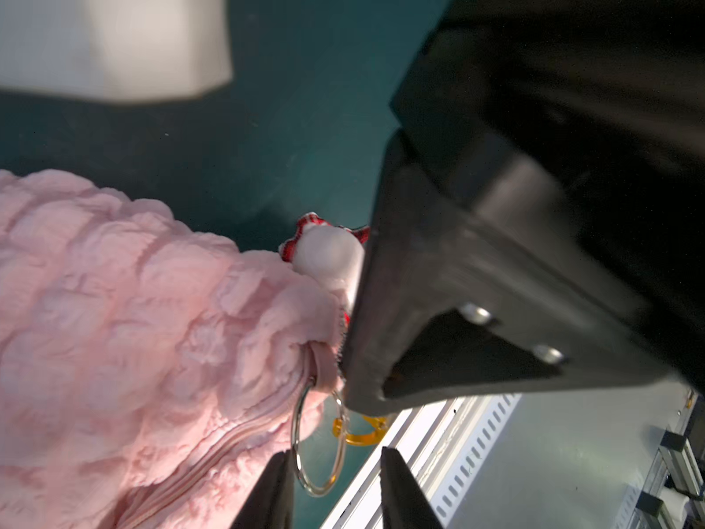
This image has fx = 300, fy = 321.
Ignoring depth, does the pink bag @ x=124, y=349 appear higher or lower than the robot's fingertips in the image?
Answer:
Higher.
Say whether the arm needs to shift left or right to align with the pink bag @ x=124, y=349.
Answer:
Left.
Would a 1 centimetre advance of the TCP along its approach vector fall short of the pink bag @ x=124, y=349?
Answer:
Yes.
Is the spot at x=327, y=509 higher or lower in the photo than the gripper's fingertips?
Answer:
Lower.
